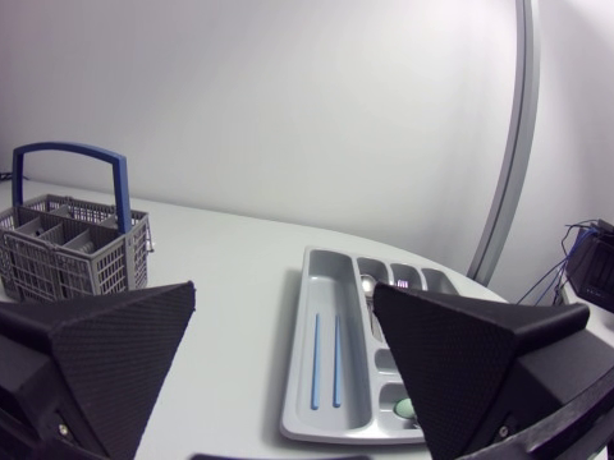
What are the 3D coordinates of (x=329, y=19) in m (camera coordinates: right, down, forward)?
(0.070, -0.562, 0.632)

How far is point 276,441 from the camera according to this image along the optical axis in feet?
0.71

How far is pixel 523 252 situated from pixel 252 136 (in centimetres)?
106.8

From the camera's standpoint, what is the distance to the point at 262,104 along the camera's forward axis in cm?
70.7

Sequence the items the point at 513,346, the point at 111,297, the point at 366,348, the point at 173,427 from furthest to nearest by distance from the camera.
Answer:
the point at 366,348 > the point at 173,427 > the point at 111,297 > the point at 513,346

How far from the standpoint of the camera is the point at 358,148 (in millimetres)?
767

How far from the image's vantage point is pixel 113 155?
260mm

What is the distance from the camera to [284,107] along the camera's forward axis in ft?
2.35

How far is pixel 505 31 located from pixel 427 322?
1.11m

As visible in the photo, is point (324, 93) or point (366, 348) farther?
point (324, 93)

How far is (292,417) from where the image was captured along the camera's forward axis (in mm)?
218

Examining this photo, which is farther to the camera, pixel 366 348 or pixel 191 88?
pixel 191 88

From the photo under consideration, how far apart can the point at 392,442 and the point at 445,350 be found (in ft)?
0.75

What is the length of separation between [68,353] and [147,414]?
0.04 metres

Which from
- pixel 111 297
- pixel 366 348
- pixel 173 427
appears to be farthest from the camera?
pixel 366 348

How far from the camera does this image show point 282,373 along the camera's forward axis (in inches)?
11.98

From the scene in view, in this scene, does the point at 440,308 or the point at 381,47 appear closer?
the point at 440,308

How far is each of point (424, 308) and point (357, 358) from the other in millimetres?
280

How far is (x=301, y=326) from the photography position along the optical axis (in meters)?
0.33

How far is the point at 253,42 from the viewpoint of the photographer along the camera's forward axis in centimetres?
64.3

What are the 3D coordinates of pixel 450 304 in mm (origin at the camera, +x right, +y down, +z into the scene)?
(35, 19, 63)

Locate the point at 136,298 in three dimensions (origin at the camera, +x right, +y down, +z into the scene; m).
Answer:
(-0.043, 0.018, 0.063)

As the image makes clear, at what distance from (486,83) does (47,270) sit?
1.11 metres
